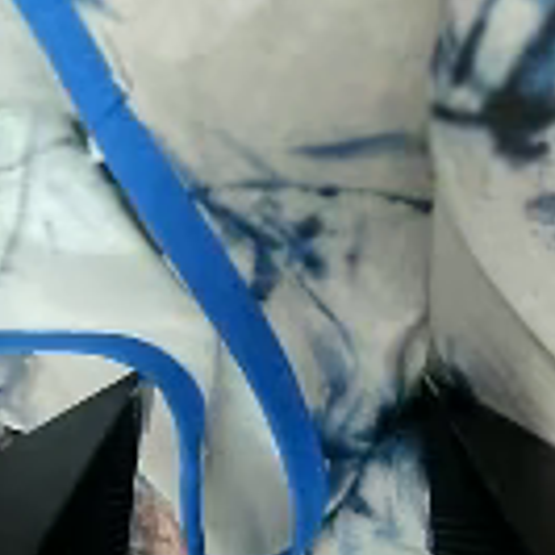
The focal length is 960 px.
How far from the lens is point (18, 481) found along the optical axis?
122 mm

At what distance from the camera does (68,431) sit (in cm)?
13.8

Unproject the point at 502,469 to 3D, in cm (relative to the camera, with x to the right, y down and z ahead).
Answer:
(2.8, 2.4, 11.8)

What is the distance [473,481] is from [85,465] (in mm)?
51

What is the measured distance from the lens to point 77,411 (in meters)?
0.145

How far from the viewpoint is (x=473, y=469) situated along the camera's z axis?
0.121m

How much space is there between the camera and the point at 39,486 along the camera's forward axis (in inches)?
4.75

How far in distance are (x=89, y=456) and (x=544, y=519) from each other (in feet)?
0.196

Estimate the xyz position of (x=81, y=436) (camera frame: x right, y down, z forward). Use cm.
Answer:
(-2.8, 2.3, 13.6)

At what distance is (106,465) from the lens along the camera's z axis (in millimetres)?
133

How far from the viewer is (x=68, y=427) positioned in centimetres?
14.0

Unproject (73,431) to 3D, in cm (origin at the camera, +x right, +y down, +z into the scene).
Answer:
(-3.0, 2.2, 13.8)

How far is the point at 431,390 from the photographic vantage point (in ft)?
0.494

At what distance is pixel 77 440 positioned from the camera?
0.135 meters
